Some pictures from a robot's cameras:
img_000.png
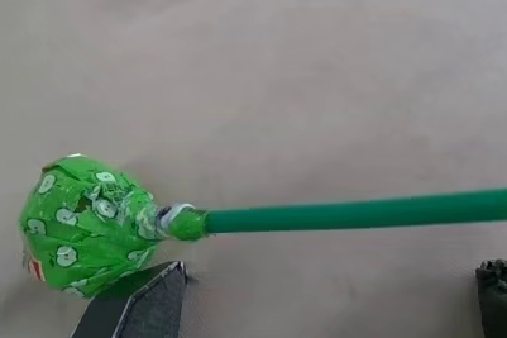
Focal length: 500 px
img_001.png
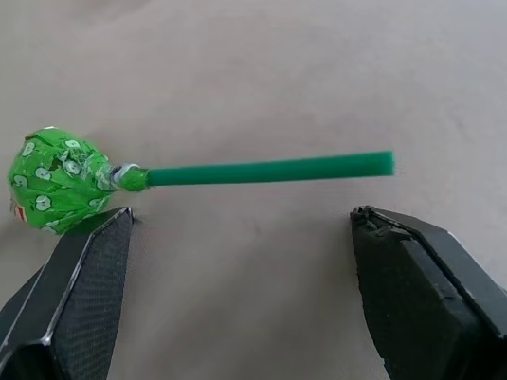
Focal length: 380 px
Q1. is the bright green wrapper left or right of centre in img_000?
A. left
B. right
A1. A

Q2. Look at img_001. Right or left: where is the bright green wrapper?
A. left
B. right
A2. A

